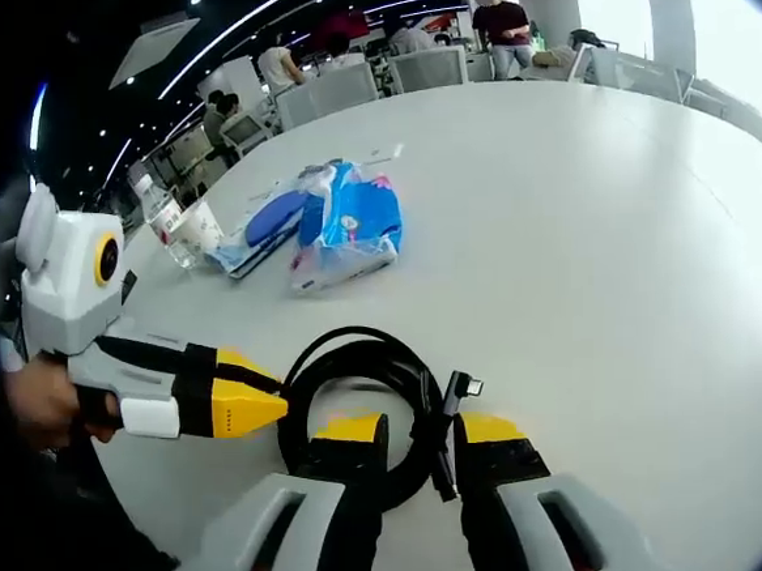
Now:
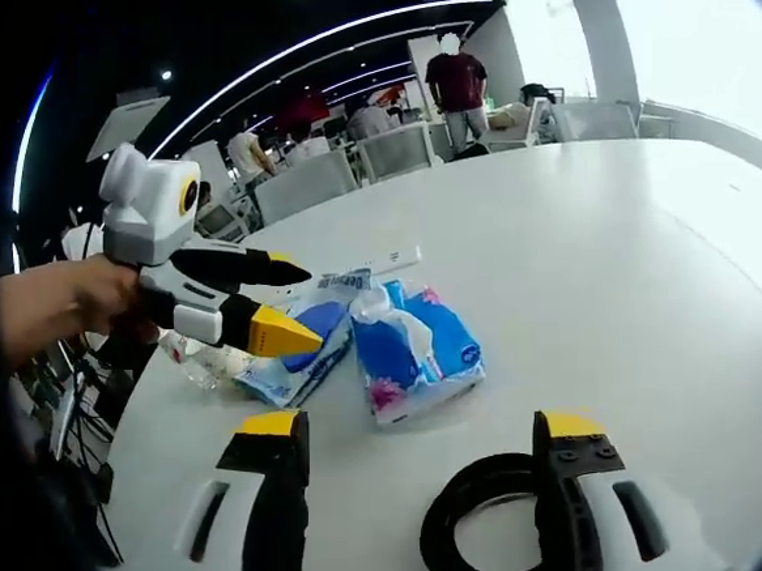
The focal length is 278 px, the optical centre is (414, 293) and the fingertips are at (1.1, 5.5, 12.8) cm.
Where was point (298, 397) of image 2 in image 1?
[247, 266]
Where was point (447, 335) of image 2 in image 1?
[378, 214]
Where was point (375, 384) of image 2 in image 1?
[299, 253]
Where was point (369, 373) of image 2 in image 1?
[300, 244]
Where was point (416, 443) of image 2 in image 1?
[312, 309]
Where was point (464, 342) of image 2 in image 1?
[389, 222]
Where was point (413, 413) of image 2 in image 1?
[320, 281]
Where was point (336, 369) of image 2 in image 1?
[285, 243]
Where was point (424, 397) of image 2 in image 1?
[328, 264]
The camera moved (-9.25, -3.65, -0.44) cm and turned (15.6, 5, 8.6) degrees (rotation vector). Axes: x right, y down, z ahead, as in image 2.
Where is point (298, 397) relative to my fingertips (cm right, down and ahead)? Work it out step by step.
Match in image 1: (247, 266)
Lens distortion: too large to triangulate
Estimated depth ≈ 25.9 cm
Right of the camera ≈ -12.1 cm
Down from the camera ≈ 11.0 cm
From the fingertips = (right, down, depth) - fingertips = (-12.1, 11.0, 25.9) - (1.1, 5.5, 12.8) = (-13.2, 5.5, 13.1) cm
If I closed now, would that point be between the fingertips? no
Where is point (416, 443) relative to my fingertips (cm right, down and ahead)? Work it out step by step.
Match in image 1: (312, 309)
Lens distortion: large, but it mostly cancels out here
Corrected for the turn = (312, 309) rotated by (-15.6, -5, -8.6) degrees = (286, 409)
Disparity in x = 286 - 416 = -130 px
Pixels from centre = 286 - 414 = -128 px
Depth = (focal length * move right - pixels from centre * move ahead) / disparity = (278 * (-9.25) - (-128) * (-0.44)) / (-130) = (-2571.5 - 56.32) / (-130) = -2627.82 / (-130) = 20.2 cm
Right of the camera ≈ 0.2 cm
Down from the camera ≈ 12.2 cm
From the fingertips = (right, down, depth) - fingertips = (0.2, 12.2, 20.2) - (1.1, 5.5, 12.8) = (-0.9, 6.7, 7.4) cm
If I closed now, would that point be between the fingertips? no
